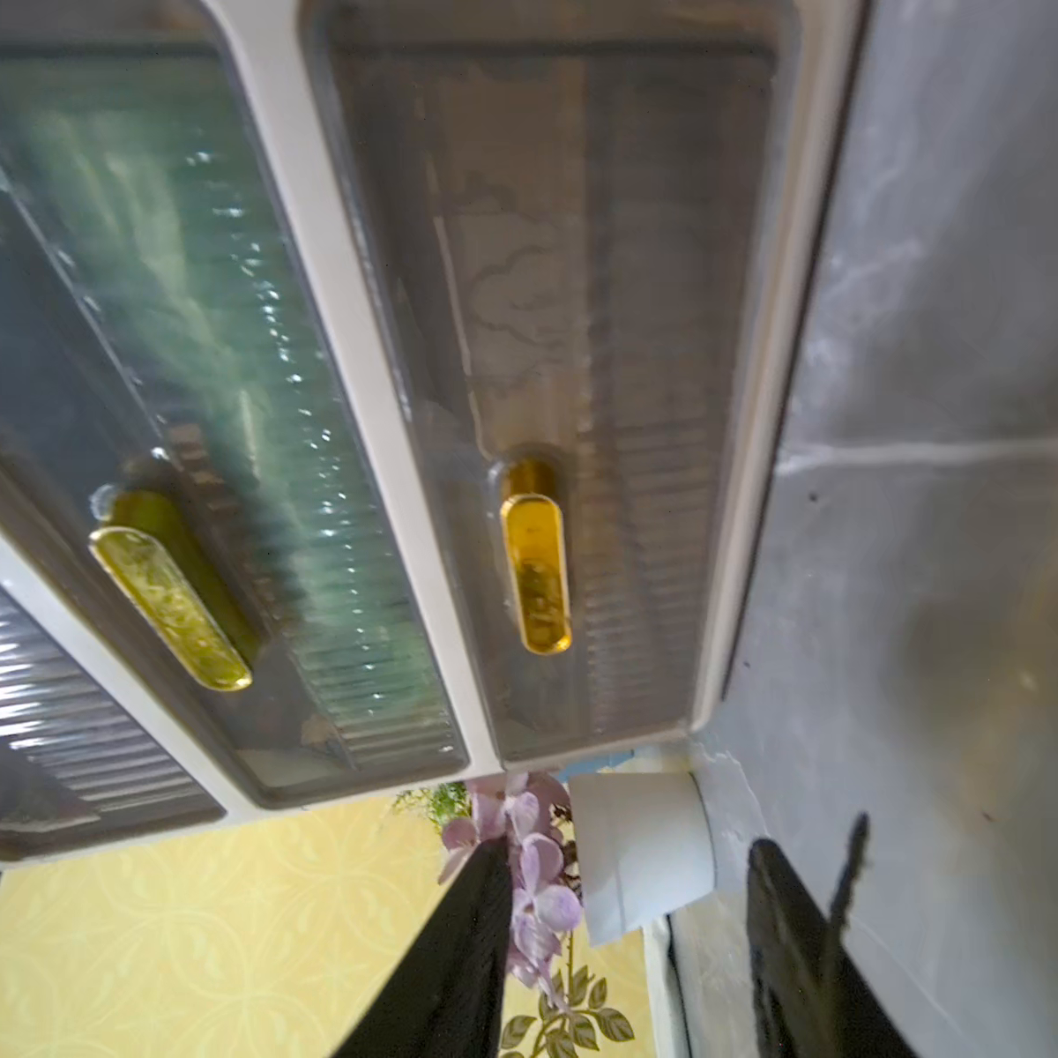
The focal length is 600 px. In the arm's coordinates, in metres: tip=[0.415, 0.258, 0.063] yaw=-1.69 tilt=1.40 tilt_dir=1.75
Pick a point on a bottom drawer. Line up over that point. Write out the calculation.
Bottom drawer: at (618, 368)
Going straight down, the gripper lands at: (938, 811)
Gap right in the image ≈ -0.069 m
Gap up in the image ≈ 0.044 m
Image right, in the arm's axes = (cos(yaw), sin(yaw)) = (cos(-1.69), sin(-1.69)) = (-0.119, -0.993)
Image up, in the arm's axes = (-sin(yaw), cos(yaw)) = (0.993, -0.119)
Move = gap right × image right + gap up × image up = -0.069 × (-0.119, -0.993) + 0.044 × (0.993, -0.119) = (0.052, 0.063) m
New position = tip + move = (0.415, 0.258) + (0.052, 0.063) = (0.467, 0.321) m
Distance to move = √(0.052² + 0.063²) = 0.082 m
Lined up to begin with (within 0.02 m)? 0.082 ≥ 0.02, so no
